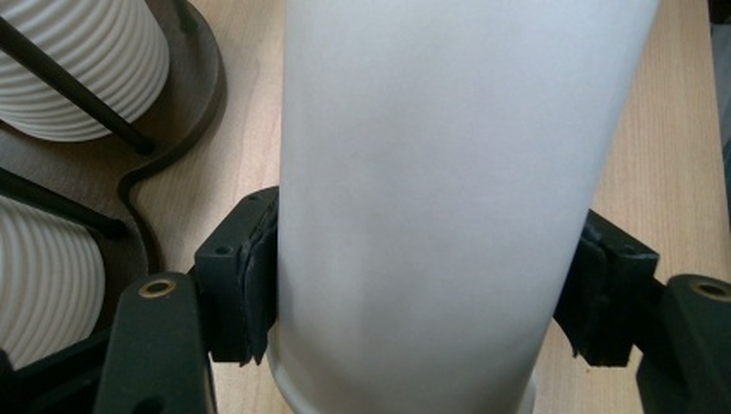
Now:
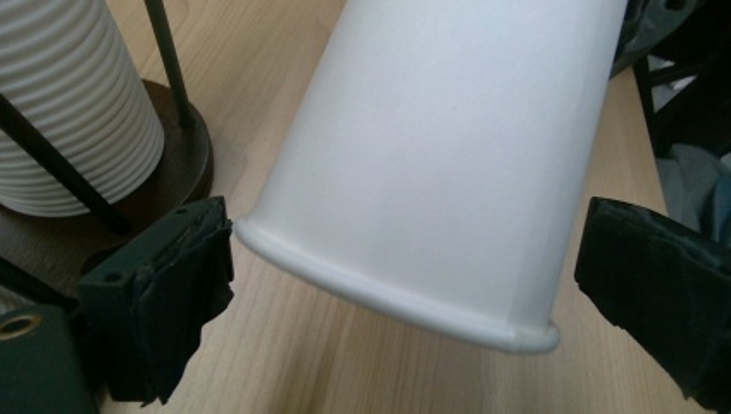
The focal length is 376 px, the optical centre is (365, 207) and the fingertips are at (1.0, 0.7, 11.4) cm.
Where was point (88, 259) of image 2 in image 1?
[121, 181]
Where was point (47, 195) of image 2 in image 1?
[65, 120]
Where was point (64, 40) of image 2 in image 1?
out of view
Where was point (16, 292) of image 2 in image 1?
[63, 217]
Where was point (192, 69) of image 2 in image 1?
out of view
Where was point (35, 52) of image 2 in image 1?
out of view
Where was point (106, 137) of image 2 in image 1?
[110, 49]
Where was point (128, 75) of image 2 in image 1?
out of view
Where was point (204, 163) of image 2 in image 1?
[215, 70]
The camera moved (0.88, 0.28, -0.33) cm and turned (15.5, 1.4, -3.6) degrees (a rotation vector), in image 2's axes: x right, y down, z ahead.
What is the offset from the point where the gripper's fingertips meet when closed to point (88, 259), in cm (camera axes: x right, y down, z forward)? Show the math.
Same point in image 1: (121, 181)
Lens distortion: small
Without the rotation = (121, 181) rotated by (-15.5, -1.4, 3.6) degrees = (103, 268)
Shift in x = 103 − 88 = 15 px
Pixels from centre = 103 − 365 = -262 px
Depth = (focal length × move right − pixels from centre × move ahead) / shift = (376 × 0.88 − (-262) × (-0.33)) / 15 = (330.88 − 86.46) / 15 = 244.42 / 15 = 16.3 cm
Right of the camera ≈ -12.2 cm
Down from the camera ≈ 2.3 cm
From the fingertips = (right, down, depth) − fingertips = (-12.2, 2.3, 16.3) − (1.0, 0.7, 11.4) = (-13.2, 1.6, 4.9) cm
Would the fingertips close on that exact spot? no
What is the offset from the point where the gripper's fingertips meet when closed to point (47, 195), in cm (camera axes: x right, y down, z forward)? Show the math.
Same point in image 1: (65, 120)
Lens distortion: small
Without the rotation = (65, 120) rotated by (-15.5, -1.4, 3.6) degrees = (62, 204)
Shift in x = 62 − 47 = 15 px
Pixels from centre = 62 − 365 = -303 px
Depth = (focal length × move right − pixels from centre × move ahead) / shift = (376 × 0.88 − (-303) × (-0.33)) / 15 = (330.88 − 99.99) / 15 = 230.89 / 15 = 15.4 cm
Right of the camera ≈ -13.2 cm
Down from the camera ≈ -0.5 cm
From the fingertips = (right, down, depth) − fingertips = (-13.2, -0.5, 15.4) − (1.0, 0.7, 11.4) = (-14.2, -1.2, 4.0) cm
Would the fingertips close on that exact spot? no
